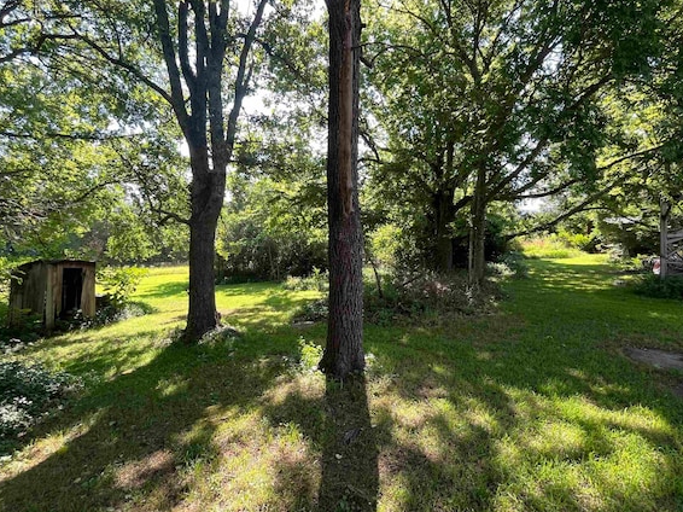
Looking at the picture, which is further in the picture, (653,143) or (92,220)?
(92,220)

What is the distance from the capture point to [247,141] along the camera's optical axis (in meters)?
7.00

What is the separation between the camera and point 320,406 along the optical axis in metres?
3.36

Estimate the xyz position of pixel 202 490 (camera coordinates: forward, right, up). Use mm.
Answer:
(2409, -983, -1660)

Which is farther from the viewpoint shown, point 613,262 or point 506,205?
point 613,262

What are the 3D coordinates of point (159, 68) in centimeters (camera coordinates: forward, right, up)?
(789, -427, 443)

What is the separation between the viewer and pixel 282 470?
2540mm

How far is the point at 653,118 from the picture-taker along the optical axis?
19.3ft

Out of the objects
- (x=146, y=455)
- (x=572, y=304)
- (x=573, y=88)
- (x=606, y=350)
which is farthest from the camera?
(x=572, y=304)

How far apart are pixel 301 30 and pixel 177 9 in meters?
2.58

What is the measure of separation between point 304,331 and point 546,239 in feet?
83.0

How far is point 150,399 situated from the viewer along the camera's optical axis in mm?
3978

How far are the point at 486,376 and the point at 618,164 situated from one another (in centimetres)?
620

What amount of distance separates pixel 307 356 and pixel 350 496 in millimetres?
2296

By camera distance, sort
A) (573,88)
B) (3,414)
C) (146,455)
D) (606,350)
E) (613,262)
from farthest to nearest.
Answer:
(613,262), (573,88), (606,350), (3,414), (146,455)

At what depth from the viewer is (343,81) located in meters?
3.61

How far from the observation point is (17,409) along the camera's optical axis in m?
3.71

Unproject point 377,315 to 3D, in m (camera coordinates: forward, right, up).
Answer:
(6.94, 0.76, -1.24)

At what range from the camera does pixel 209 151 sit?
6.18m

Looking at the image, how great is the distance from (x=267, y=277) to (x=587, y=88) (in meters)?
15.8

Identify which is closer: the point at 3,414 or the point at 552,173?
the point at 3,414

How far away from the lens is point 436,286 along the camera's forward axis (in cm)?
789

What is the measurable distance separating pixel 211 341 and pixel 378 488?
4244mm
